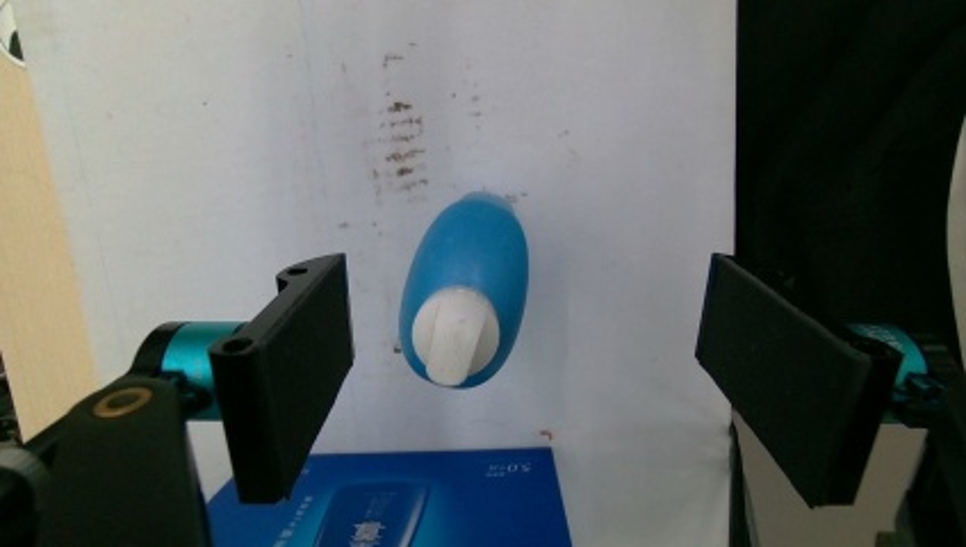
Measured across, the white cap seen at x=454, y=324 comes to 32 millimetres.
